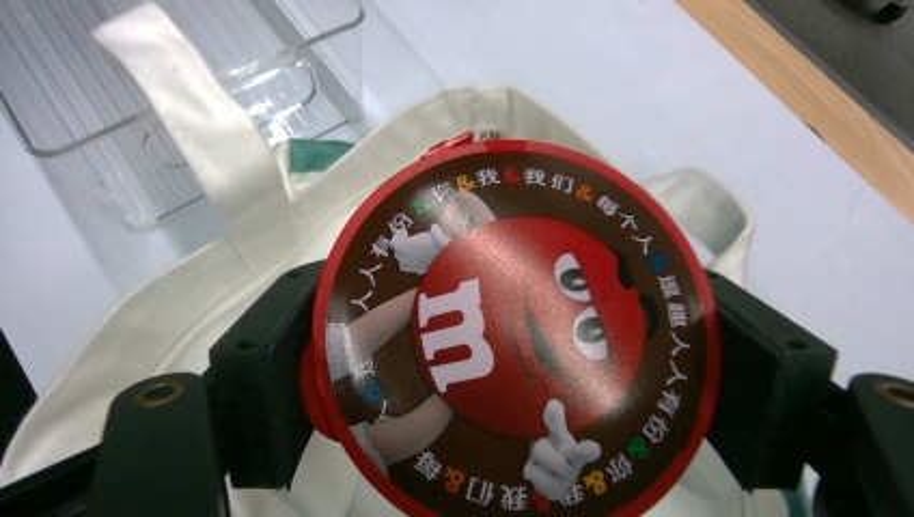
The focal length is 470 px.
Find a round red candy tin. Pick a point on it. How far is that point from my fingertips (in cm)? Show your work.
Where the fingertips would meet: pixel (492, 293), depth ≈ 11.2 cm
Round red candy tin: pixel (518, 354), depth ≈ 7.7 cm
Ahead = object depth - fingertip depth = 7.7 - 11.2 = -3.5 cm
Right of the fingertips ≈ 0.1 cm
Down from the fingertips ≈ 0.7 cm
Total distance = sqrt(ahead^2 + right^2 + down^2) = sqrt((-3.5)^2 + 0.1^2 + 0.7^2) = 3.6 cm
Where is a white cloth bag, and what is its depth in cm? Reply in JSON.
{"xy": [255, 253], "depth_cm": 18.1}
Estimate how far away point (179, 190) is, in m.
0.25
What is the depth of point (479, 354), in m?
0.08
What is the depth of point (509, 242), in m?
0.08
